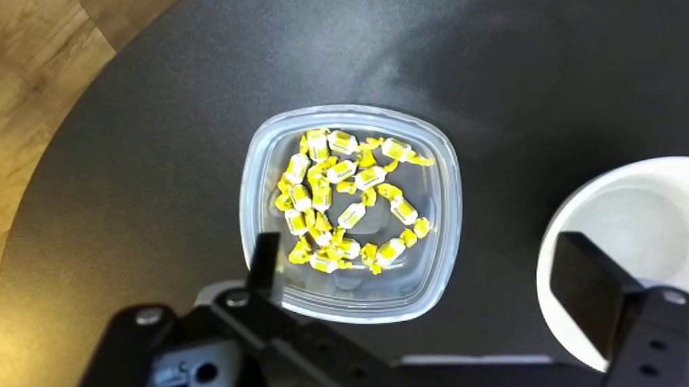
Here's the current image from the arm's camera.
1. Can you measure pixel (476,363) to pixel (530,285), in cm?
36.7 centimetres
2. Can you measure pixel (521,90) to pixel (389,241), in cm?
16.5 centimetres
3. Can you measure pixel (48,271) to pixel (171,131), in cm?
20.6 centimetres
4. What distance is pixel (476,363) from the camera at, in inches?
3.8 inches
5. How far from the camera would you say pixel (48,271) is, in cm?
50.2 centimetres
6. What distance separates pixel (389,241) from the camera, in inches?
17.4 inches
